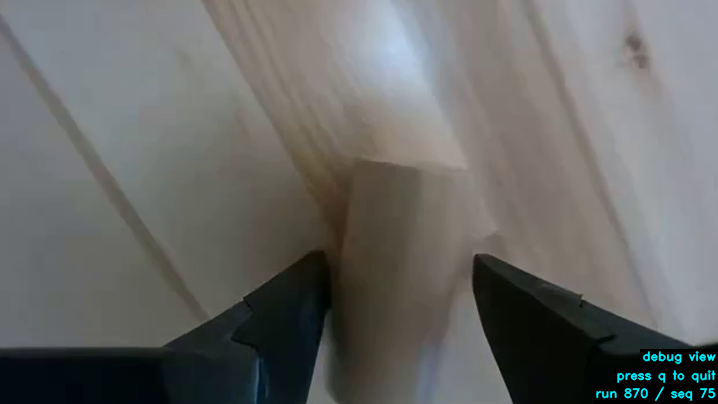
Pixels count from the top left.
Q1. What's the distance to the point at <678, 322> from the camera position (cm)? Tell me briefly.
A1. Looks like 12.3 cm.

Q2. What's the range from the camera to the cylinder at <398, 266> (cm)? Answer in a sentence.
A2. It's 9.5 cm away.

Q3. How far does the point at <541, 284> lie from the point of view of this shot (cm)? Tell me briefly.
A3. Looks like 8.2 cm.

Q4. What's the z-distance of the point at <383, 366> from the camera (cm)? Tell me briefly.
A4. Around 10.0 cm.

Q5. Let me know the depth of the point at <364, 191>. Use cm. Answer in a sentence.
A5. Its depth is about 9.8 cm.

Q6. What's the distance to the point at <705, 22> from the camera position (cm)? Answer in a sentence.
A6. It's about 10.6 cm away.

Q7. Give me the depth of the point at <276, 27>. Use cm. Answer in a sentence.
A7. I'd say 9.8 cm.

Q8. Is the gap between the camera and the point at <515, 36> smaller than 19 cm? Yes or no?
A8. Yes.

